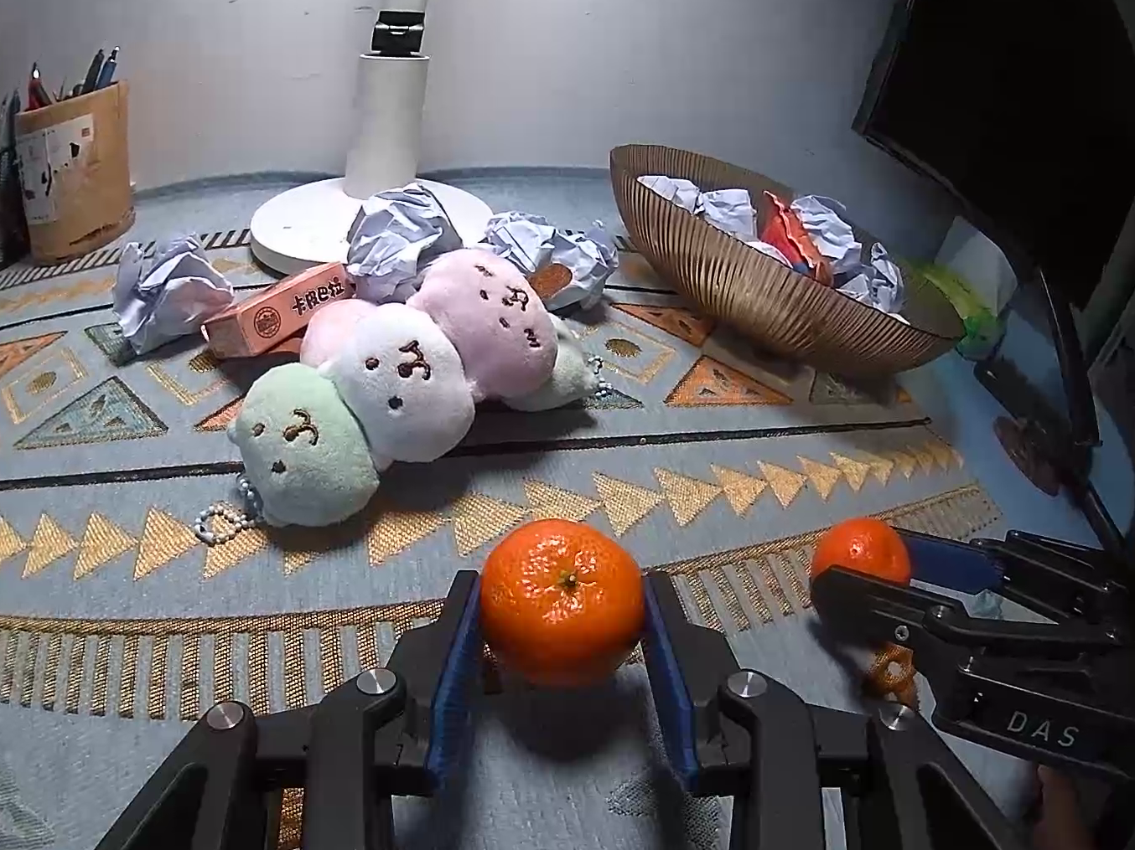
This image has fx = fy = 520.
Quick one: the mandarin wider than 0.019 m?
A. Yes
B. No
A
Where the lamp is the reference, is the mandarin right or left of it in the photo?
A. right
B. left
A
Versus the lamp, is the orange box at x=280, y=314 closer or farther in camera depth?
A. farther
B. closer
B
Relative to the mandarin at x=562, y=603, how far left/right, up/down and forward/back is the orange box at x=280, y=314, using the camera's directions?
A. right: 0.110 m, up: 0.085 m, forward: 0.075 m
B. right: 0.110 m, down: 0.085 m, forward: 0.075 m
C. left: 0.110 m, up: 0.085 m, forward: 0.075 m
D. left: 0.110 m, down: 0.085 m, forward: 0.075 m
C
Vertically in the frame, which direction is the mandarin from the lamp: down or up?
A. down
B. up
A
